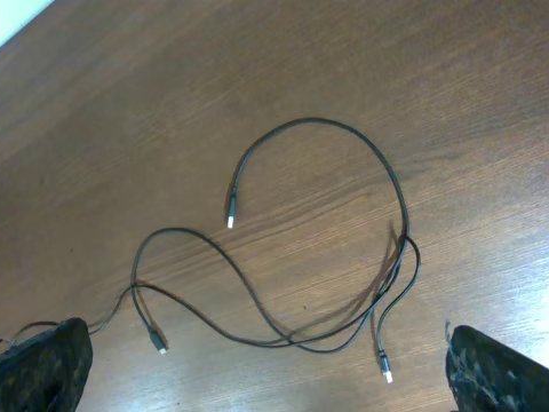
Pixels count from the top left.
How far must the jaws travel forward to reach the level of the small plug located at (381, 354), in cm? About 23.8 centimeters.
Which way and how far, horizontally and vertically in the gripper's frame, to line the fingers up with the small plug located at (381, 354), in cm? 12.1 centimeters right, 25.4 centimeters down.
